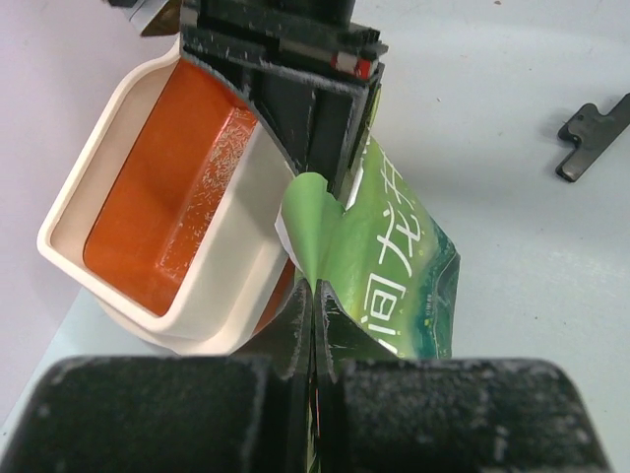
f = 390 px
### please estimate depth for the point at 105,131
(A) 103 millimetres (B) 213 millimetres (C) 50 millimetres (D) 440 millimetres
(D)

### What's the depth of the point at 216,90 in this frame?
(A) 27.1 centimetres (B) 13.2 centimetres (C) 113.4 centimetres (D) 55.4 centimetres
(D)

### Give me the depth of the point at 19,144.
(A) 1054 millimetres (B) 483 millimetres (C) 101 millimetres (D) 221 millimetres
(B)

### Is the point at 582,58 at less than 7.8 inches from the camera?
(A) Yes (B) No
(B)

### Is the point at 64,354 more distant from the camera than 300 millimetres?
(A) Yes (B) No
(A)

